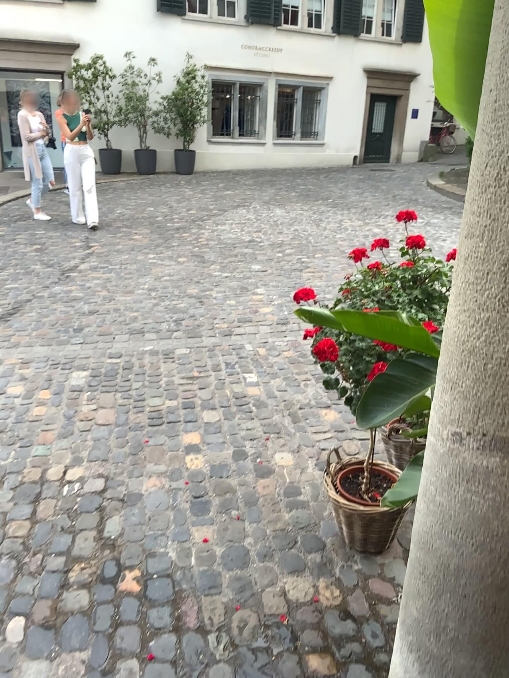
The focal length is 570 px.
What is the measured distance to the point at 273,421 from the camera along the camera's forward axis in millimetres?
3029

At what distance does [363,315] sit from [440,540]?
522mm

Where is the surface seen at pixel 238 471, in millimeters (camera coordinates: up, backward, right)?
(-642, -2592, -68)

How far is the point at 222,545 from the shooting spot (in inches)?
84.1

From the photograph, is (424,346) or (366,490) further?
(366,490)

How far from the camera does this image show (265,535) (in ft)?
7.19

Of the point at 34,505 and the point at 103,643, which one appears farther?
the point at 34,505

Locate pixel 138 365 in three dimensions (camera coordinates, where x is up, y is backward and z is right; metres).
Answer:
(-0.22, -3.71, -0.76)

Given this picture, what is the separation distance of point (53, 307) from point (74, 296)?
0.92 feet

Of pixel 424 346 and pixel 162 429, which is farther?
pixel 162 429

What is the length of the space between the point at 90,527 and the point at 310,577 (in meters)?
0.88

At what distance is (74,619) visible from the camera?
5.90 feet

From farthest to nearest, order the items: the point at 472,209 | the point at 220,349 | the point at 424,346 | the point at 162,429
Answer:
the point at 220,349
the point at 162,429
the point at 424,346
the point at 472,209

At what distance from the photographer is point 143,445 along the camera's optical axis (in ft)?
9.20

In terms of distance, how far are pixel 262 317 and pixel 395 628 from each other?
3414mm

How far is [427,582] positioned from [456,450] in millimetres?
282

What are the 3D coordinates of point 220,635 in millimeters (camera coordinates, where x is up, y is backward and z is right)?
(-950, -1765, -104)

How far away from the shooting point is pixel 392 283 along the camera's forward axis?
2.05 m

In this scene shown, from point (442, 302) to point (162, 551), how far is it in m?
1.37

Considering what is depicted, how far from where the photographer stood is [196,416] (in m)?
3.09

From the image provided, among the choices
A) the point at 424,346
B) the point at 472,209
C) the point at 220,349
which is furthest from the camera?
the point at 220,349

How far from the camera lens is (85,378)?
351cm

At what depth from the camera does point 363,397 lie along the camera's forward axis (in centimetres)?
142
